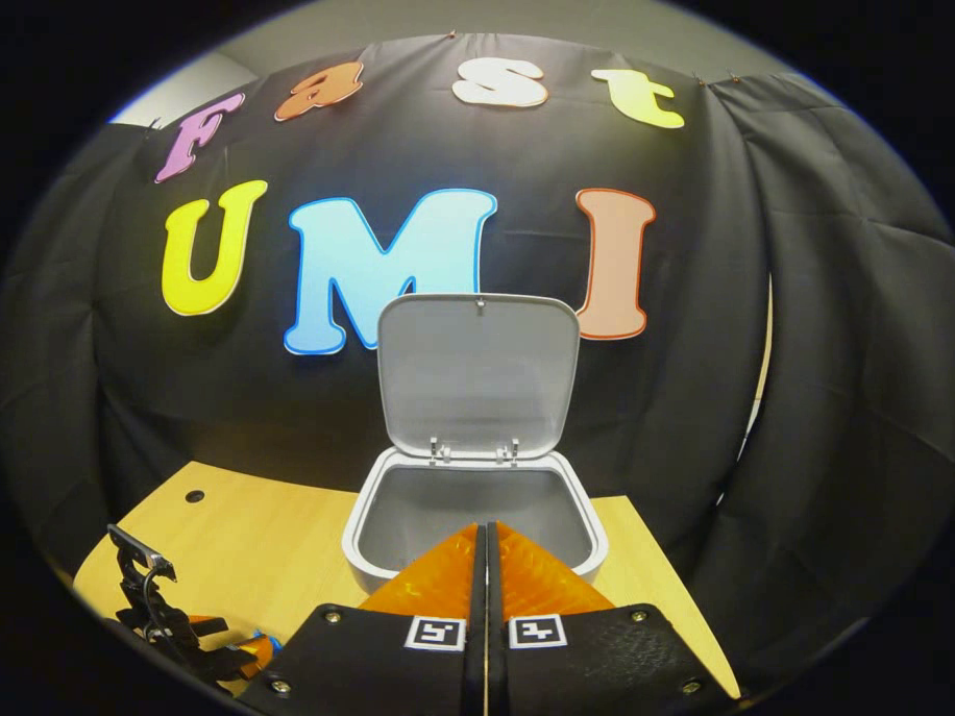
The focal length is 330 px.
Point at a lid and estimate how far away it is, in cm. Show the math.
Pixel: (475, 350)
Edges: (380, 376), (573, 376)
Apparent size = 573 - 380 = 193 px
Actual size ≈ 19.7 cm
Depth = focal length * actual size / apparent size = 330 * 19.7 / 193 = 33.7 cm
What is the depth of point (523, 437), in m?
0.363
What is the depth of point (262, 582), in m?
0.343
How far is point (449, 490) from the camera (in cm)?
36.8
